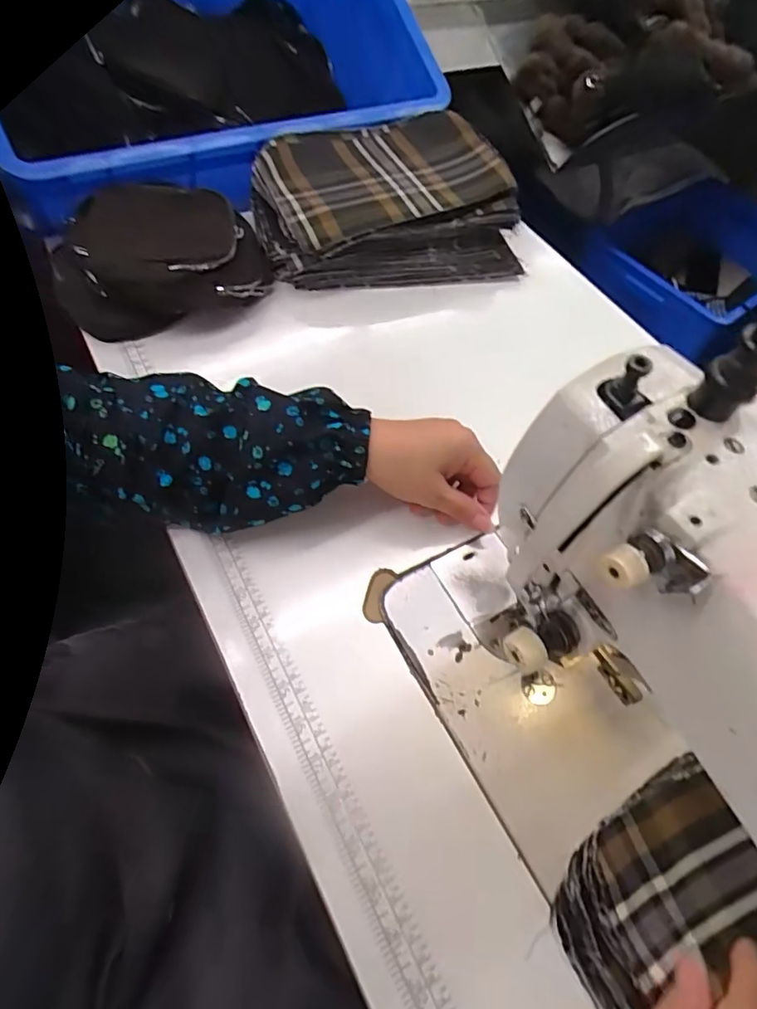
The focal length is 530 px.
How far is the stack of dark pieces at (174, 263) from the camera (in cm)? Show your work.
Edges: (50, 264), (270, 264)
True size ≈ 21.7 cm
Size in the image = 270 - 50 = 220 px
Distance from the camera = focal length · true size / size in the image = 530 · 21.7 / 220 = 52.3 cm
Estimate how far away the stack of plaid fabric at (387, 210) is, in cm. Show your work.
Edges: (252, 210), (517, 193)
True size ≈ 30.2 cm
Size in the image = √((517 - 252)² + (210 - 193)²) = 266 px
Distance from the camera = focal length · true size / size in the image = 530 · 30.2 / 266 = 60.2 cm
